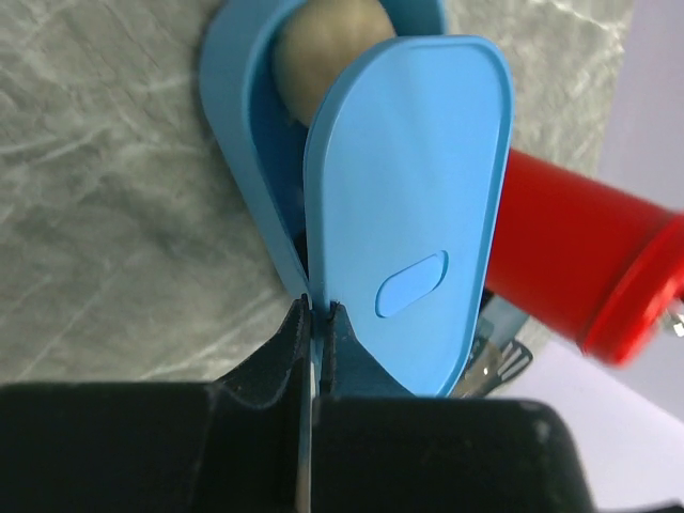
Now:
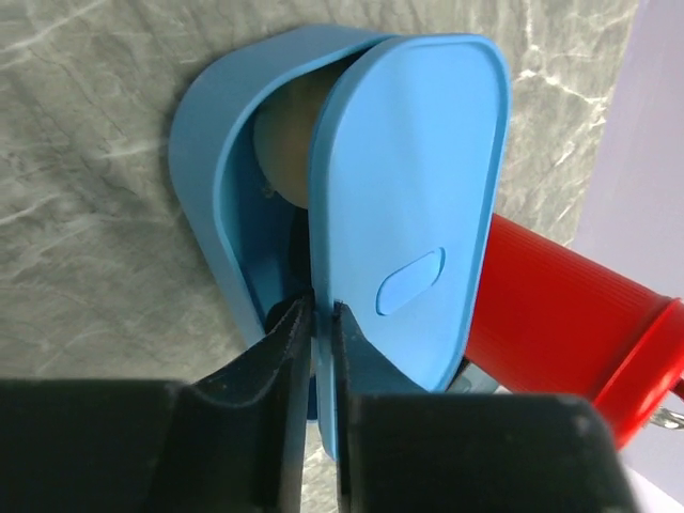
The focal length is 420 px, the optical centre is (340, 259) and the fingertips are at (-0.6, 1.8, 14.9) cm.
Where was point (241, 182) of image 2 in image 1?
[264, 112]
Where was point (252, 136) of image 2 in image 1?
[271, 67]
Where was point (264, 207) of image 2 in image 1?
[287, 134]
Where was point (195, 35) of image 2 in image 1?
out of view
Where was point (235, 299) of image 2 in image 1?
[266, 228]
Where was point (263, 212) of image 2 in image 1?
[287, 139]
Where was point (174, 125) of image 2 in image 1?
[202, 59]
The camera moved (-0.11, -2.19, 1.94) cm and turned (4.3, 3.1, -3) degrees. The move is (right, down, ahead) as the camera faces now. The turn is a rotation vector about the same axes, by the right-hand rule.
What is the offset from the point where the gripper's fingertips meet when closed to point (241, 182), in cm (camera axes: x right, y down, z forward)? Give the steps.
Same point in image 1: (264, 112)
Lens distortion: small
Corrected for the turn = (264, 112) rotated by (-4.3, -3.1, 3) degrees = (249, 141)
Parallax in y = 141 - 182 = -41 px
Pixels from centre = 141 - 259 = -118 px
Depth = (focal length * move down - pixels from centre * move ahead) / parallax = (420 * (-2.19) - (-118) * 1.94) / (-41) = (-919.8 - (-228.92)) / (-41) = -690.88 / (-41) = 16.9 cm
Right of the camera = (x - centre x) * depth / focal length = (241 - 340) * 16.9 / 420 = -4.0 cm
Down from the camera = (y - centre y) * depth / focal length = (182 - 259) * 16.9 / 420 = -3.1 cm
From the fingertips = (right, down, depth) - fingertips = (-4.0, -3.1, 16.9) - (-0.6, 1.8, 14.9) = (-3.4, -4.9, 2.0) cm
Between the fingers? no
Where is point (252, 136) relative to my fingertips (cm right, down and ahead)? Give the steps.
Same point in image 1: (271, 67)
Lens distortion: small
Corrected for the turn = (271, 67) rotated by (-4.3, -3.1, 3) degrees = (259, 98)
Parallax in y = 98 - 136 = -38 px
Pixels from centre = 98 - 259 = -161 px
Depth = (focal length * move down - pixels from centre * move ahead) / parallax = (420 * (-2.19) - (-161) * 1.94) / (-38) = (-919.8 - (-312.34)) / (-38) = -607.46 / (-38) = 16.0 cm
Right of the camera = (x - centre x) * depth / focal length = (252 - 340) * 16.0 / 420 = -3.4 cm
Down from the camera = (y - centre y) * depth / focal length = (136 - 259) * 16.0 / 420 = -4.7 cm
From the fingertips = (right, down, depth) - fingertips = (-3.4, -4.7, 16.0) - (-0.6, 1.8, 14.9) = (-2.8, -6.5, 1.1) cm
Between the fingers? no
